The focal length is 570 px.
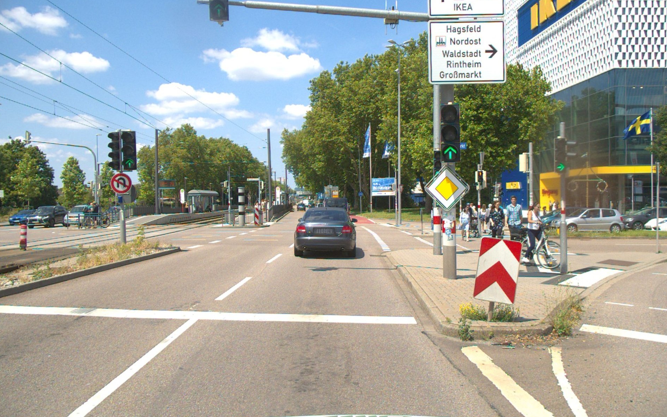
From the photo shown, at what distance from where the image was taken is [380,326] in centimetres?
732

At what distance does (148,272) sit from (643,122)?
54.0 metres

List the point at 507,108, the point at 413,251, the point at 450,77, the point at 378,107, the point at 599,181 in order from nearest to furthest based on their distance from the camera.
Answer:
the point at 450,77 < the point at 413,251 < the point at 507,108 < the point at 599,181 < the point at 378,107

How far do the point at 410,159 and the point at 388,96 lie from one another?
7.50 m

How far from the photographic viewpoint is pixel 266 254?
17.6 meters

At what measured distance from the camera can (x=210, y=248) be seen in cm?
1956

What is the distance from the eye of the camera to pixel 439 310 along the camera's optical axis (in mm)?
7868

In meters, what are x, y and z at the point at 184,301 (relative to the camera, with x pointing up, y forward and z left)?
(-1.40, 9.00, 2.36)

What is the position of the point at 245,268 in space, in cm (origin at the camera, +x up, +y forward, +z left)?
(-137, 1375, 213)

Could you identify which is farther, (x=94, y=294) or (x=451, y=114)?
(x=451, y=114)

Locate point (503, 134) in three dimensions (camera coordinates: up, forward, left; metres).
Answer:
(6.55, 52.57, -15.86)

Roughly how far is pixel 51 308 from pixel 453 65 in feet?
27.1

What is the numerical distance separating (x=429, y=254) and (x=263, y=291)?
29.7ft

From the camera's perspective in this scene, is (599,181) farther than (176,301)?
Yes

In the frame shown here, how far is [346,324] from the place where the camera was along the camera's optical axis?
743cm

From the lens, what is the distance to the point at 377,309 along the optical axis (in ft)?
28.0

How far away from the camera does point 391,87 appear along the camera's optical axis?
2615 inches

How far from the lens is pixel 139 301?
8913 mm

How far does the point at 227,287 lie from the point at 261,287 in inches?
25.0

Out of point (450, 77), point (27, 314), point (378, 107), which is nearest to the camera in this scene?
point (27, 314)

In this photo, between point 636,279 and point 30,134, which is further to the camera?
point 30,134

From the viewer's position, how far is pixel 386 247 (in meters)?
20.1

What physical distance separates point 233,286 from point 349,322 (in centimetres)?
376
